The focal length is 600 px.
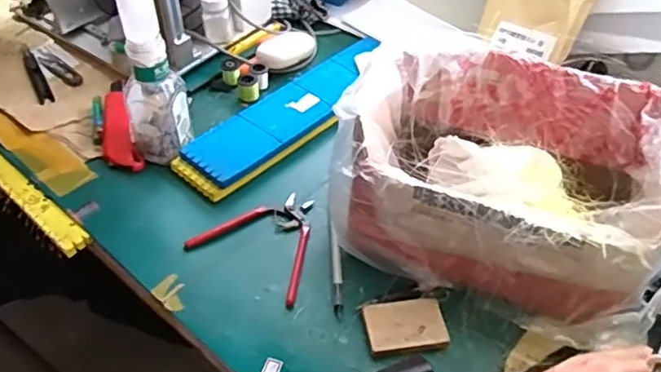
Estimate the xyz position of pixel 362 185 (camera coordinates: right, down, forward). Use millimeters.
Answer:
(28, 0, 538)

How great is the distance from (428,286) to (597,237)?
6.51 inches

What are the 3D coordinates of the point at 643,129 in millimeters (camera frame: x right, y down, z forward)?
(288, -52, 559)

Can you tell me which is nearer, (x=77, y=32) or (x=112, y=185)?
(x=112, y=185)

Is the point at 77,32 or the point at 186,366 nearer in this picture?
the point at 77,32

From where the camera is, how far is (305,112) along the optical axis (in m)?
0.748

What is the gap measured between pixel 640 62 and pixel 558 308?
372 mm

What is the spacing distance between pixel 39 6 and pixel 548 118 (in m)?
0.747

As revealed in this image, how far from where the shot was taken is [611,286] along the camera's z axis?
492 millimetres

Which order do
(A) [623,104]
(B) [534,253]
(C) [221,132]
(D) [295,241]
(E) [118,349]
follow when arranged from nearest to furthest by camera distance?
(B) [534,253]
(A) [623,104]
(D) [295,241]
(C) [221,132]
(E) [118,349]

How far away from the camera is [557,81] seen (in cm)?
58.4

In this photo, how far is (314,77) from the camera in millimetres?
807

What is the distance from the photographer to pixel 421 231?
1.785 feet

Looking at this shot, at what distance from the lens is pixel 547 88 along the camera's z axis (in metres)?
0.587

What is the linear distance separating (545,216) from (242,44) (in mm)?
537

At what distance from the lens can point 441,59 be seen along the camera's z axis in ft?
1.979

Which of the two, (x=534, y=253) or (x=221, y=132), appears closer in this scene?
(x=534, y=253)

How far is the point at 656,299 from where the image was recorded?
19.73 inches

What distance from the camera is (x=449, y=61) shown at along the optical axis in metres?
0.601

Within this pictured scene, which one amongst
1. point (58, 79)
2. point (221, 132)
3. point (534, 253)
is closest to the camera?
point (534, 253)

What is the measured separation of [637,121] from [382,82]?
0.241m

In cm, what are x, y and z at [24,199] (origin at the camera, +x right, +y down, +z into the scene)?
(-33.7, 1.5, 64.6)

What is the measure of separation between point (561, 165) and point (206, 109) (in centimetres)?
44.7
